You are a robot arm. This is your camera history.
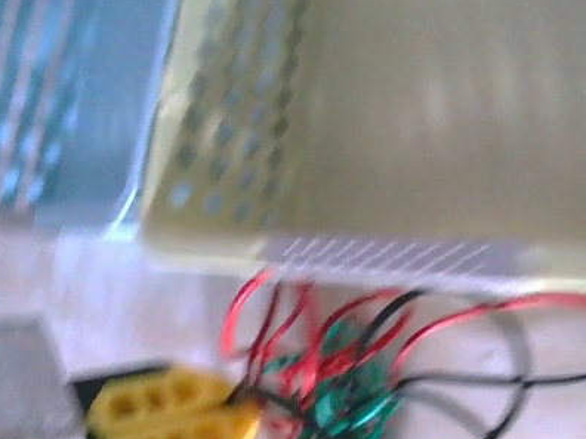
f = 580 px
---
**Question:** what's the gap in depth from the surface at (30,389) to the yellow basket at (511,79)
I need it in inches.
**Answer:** 3.4 inches.

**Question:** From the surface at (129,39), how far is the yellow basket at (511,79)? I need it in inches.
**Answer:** 10.4 inches.

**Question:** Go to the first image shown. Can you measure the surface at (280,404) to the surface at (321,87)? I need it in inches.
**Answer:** 6.1 inches.

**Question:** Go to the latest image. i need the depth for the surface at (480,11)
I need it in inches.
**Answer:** 9.7 inches.

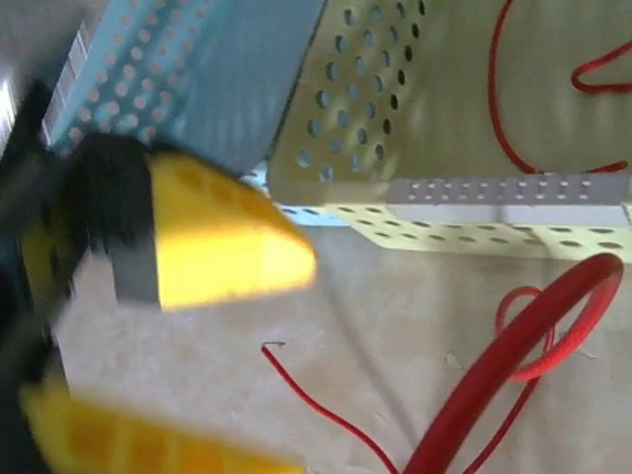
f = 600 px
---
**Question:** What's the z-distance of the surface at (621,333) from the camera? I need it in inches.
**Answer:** 8.8 inches.

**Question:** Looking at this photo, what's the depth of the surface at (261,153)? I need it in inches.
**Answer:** 10.1 inches.

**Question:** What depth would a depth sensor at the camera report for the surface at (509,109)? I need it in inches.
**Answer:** 11.6 inches.

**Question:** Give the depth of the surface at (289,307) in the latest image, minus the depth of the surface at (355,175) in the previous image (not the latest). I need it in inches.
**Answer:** 2.6 inches.

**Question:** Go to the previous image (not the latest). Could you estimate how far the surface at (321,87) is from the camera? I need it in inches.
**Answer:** 11.4 inches.

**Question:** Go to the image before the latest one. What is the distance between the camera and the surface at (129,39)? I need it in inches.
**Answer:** 15.8 inches.

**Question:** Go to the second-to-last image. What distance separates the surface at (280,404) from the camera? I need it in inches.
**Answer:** 8.3 inches.

